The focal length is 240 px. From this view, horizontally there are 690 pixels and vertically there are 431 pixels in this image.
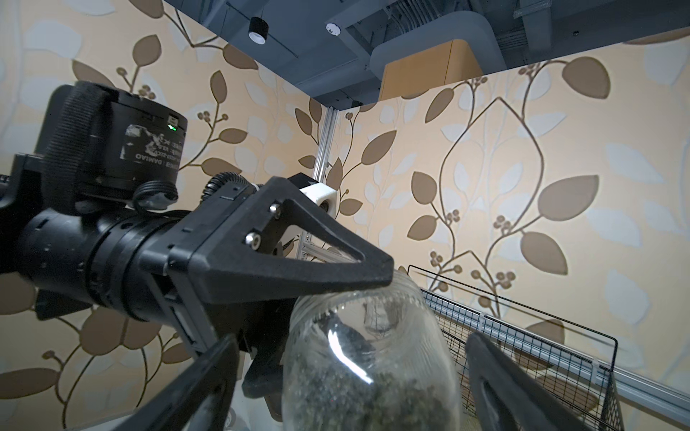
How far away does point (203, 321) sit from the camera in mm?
120

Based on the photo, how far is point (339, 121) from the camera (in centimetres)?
99.4

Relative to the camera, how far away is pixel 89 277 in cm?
14.4

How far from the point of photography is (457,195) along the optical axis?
0.59 metres

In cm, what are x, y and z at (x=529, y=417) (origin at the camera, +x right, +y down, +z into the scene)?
(4.8, 5.2, 6.5)

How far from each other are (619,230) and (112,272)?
2.077 feet

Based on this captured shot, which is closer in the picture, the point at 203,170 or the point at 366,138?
the point at 203,170

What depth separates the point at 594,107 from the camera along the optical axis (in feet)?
1.45

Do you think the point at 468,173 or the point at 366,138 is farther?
the point at 366,138

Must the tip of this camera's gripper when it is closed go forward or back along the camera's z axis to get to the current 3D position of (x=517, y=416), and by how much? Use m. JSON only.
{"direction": "back", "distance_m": 0.026}

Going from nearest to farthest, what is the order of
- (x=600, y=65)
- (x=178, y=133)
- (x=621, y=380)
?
(x=178, y=133) < (x=621, y=380) < (x=600, y=65)

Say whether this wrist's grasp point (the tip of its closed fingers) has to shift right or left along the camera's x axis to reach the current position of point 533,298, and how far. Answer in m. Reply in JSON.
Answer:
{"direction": "right", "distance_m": 0.343}

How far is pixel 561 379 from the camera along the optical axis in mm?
408

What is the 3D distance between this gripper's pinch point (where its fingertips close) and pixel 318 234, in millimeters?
58

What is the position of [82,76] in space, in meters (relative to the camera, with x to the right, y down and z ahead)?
(-0.605, -0.283, 0.544)

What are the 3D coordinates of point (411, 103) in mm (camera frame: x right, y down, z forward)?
(189, -309, 747)

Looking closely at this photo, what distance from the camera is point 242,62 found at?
2.518 ft

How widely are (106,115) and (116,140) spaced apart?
0.043 ft

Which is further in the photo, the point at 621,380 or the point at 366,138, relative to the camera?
the point at 366,138

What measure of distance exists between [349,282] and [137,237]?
13.2cm

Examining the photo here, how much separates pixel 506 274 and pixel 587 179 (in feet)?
0.70

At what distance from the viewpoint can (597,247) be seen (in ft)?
1.34

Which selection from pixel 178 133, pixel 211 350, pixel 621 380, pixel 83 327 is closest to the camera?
pixel 211 350

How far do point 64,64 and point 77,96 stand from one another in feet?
2.18

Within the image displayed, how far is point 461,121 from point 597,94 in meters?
0.25

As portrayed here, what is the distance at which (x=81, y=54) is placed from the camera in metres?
0.54

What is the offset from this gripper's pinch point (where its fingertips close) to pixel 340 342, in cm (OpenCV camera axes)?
(-0.5, 0.2, 0.8)
